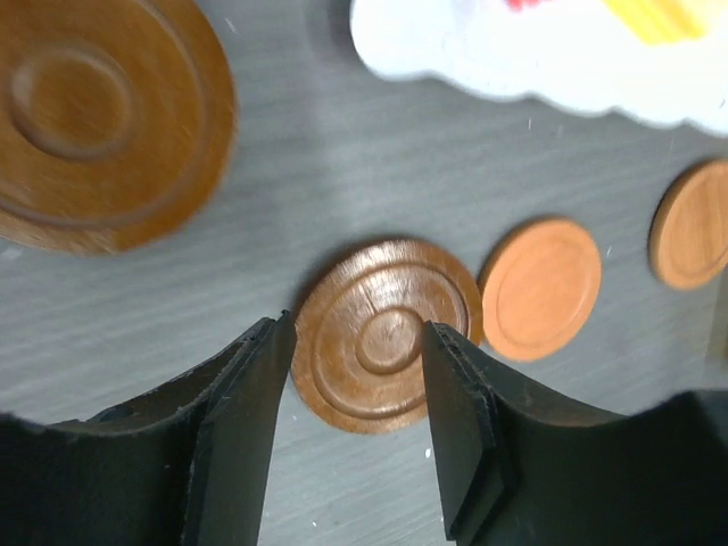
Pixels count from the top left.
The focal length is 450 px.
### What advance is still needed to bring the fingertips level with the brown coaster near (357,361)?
The brown coaster near (357,361) is 0.032 m ahead.

